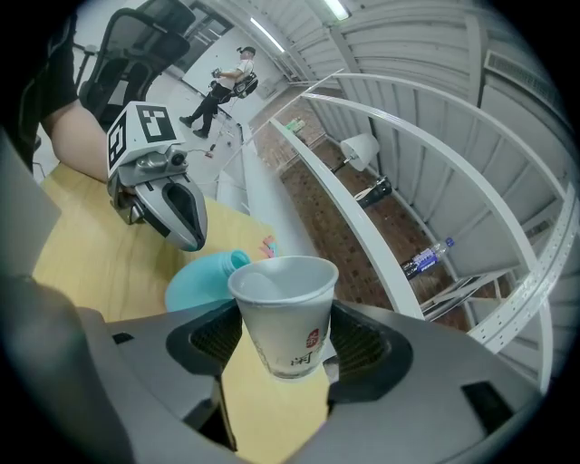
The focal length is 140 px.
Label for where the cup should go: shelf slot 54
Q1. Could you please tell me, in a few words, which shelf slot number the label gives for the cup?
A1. Shelf slot 54

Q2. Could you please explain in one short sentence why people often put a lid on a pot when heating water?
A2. A lid keeps the heat in, so the water boils sooner.

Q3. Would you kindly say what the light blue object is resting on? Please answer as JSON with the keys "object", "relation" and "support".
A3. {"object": "light blue object", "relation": "on", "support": "wooden table"}

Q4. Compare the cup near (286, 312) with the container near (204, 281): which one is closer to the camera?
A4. the cup

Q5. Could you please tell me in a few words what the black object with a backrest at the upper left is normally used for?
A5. Sitting on

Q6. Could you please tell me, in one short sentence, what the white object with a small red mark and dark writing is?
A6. It is a white cup.

